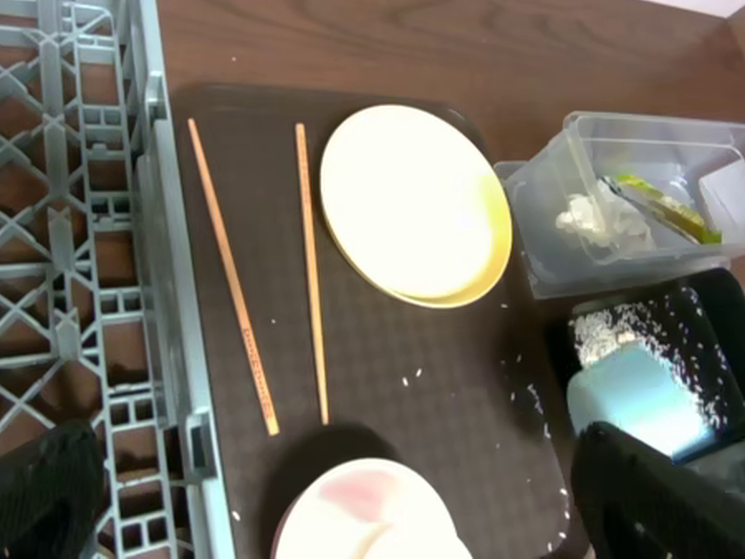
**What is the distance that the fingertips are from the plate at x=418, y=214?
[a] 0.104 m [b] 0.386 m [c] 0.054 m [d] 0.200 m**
[b]

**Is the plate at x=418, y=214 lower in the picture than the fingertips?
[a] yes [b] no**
[b]

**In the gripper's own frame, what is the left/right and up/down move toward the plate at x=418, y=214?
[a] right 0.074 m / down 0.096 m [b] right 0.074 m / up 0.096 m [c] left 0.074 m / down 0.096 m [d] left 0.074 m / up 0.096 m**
[a]

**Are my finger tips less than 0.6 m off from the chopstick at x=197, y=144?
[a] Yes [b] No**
[a]

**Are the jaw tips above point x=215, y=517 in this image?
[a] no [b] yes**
[b]

